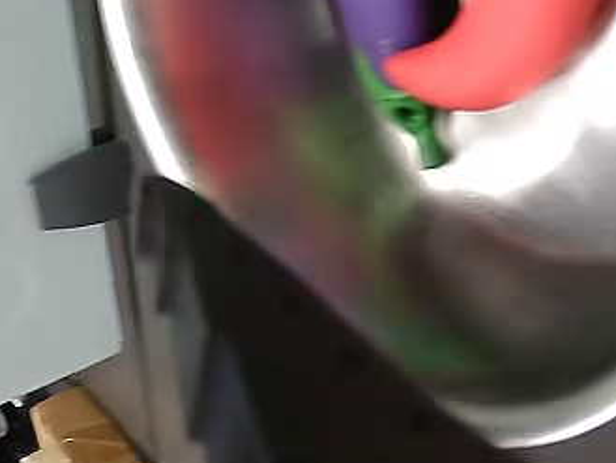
<question>Which one is less deep in the scene, point [68, 137] or point [452, 205]?</question>
<answer>Point [452, 205].</answer>
<question>How long would a straight line from point [103, 139] to point [414, 212] be?</question>
<answer>0.271 m.</answer>
<question>How far does the camera sit from point [377, 19]?</question>
<answer>0.265 m.</answer>
<question>Distance of point [512, 285] from the lens?</question>
<answer>0.261 m.</answer>
<question>Please compute the straight-line distance between point [68, 137] and point [549, 175].</question>
<answer>0.320 m.</answer>
<question>How far is point [103, 139] from where the picture was taken?</question>
<answer>0.499 m.</answer>
<question>Let me check the distance from point [512, 285] to point [452, 205].</question>
<answer>0.043 m.</answer>
<question>How far does point [414, 212] lie from the point of view of this shot?</question>
<answer>0.292 m.</answer>
